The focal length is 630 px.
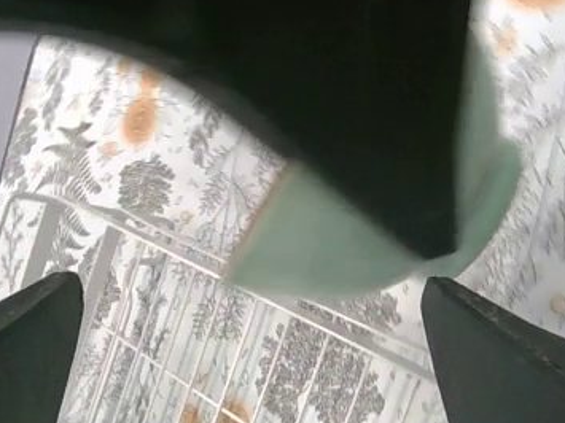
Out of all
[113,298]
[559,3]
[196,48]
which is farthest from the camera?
[113,298]

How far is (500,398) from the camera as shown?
10.4 cm

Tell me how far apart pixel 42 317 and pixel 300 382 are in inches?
11.34

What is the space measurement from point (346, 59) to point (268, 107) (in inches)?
0.70

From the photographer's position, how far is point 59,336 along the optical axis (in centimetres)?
13.3

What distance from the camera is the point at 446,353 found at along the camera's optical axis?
0.134m

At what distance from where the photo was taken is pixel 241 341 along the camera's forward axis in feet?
1.382

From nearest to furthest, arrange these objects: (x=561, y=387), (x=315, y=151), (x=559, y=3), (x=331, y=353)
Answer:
1. (x=561, y=387)
2. (x=315, y=151)
3. (x=559, y=3)
4. (x=331, y=353)

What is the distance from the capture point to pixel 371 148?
0.131 metres

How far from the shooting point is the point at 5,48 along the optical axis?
626mm

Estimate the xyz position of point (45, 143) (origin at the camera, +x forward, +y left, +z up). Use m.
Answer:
(0.581, 0.224, 0.064)

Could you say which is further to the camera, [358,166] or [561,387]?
[358,166]

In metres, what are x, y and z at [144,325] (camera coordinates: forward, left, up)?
(0.474, 0.106, -0.087)

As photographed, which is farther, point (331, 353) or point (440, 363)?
point (331, 353)

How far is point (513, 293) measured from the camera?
0.328m

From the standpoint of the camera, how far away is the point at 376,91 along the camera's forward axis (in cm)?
12.5

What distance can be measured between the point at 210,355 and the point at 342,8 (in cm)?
35.4

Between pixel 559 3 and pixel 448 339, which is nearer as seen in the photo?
pixel 448 339

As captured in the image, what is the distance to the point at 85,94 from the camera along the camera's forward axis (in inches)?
21.83

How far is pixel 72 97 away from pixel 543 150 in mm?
411

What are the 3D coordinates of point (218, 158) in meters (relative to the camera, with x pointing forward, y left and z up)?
(0.454, 0.047, 0.039)

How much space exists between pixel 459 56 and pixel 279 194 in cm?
4.8

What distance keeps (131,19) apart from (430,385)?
0.297 metres
